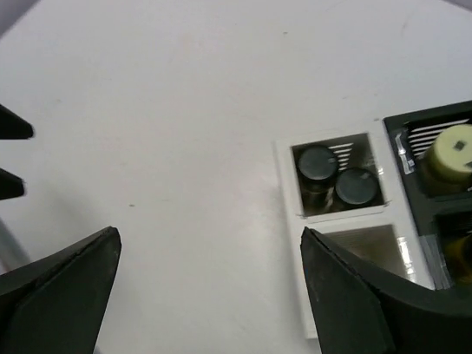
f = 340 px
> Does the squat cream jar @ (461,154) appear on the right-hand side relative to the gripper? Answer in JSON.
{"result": true}
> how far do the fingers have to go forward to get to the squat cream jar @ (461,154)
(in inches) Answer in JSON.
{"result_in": 5.4}
